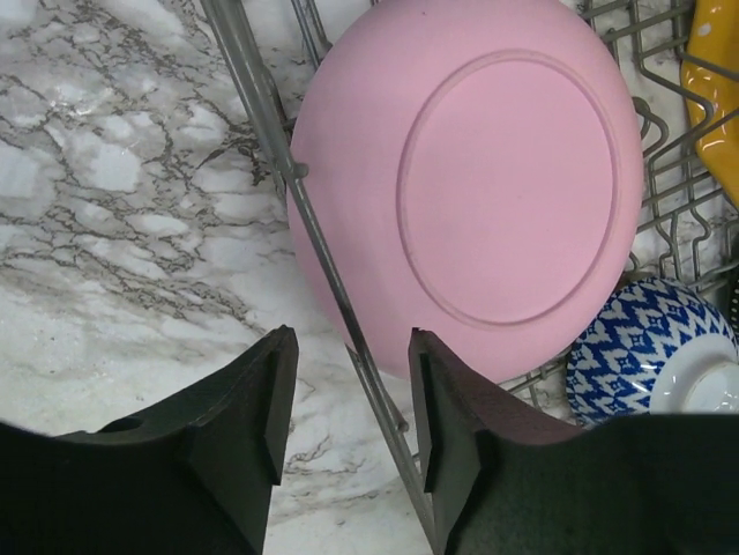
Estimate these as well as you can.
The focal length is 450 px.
1. Compute the depth of the spot at (179, 245) in camera coordinates. Use metres. Format: JSON
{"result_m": 0.222}
2. Which one is closer up, the spot at (51, 115) or the spot at (639, 147)? Format: JSON
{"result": "spot at (51, 115)"}
3. The spot at (651, 319) vs the spot at (520, 460): is the first one farther from the camera? Format: JSON
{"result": true}
4. What's the z-distance of the spot at (516, 438) from the camera (metres)? Format: JSON
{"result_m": 0.062}
5. How far is the spot at (516, 438) to the spot at (626, 412) (metres)? Format: JSON
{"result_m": 0.257}
6. distance from camera to the spot at (626, 412) (metres)? Format: JSON
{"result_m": 0.273}
